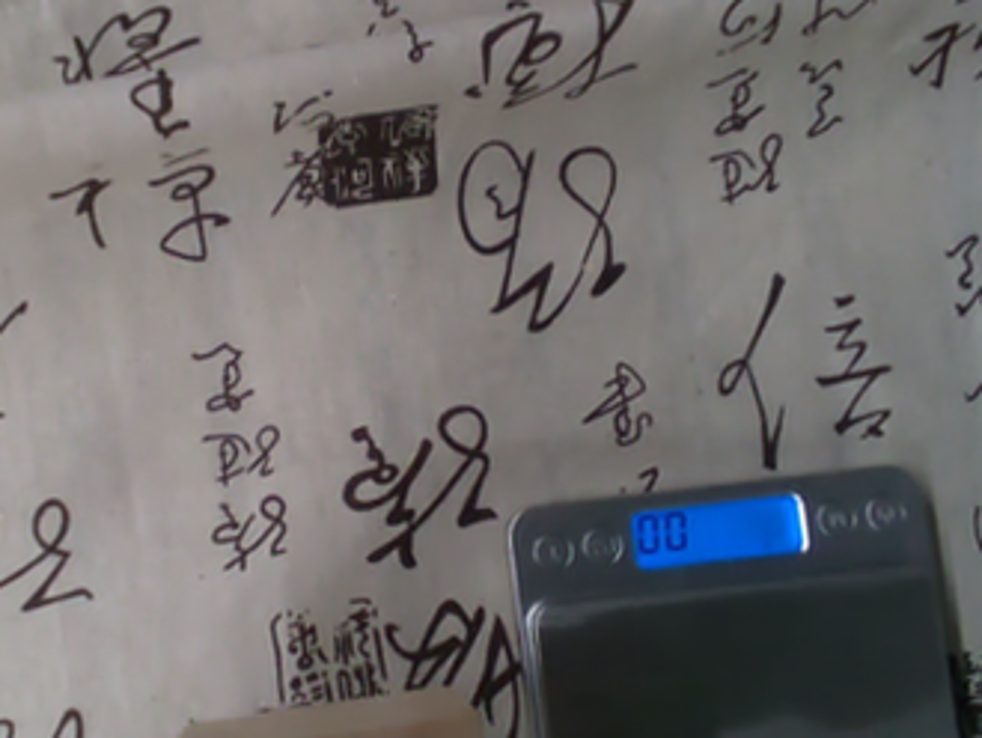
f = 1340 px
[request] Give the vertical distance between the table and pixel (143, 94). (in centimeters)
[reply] roughly 3.5 centimetres
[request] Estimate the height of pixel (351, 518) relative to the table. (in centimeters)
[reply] roughly 0.0 centimetres
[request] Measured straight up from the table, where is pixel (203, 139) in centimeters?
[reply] roughly 2.4 centimetres
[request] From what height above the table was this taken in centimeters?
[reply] roughly 33.0 centimetres
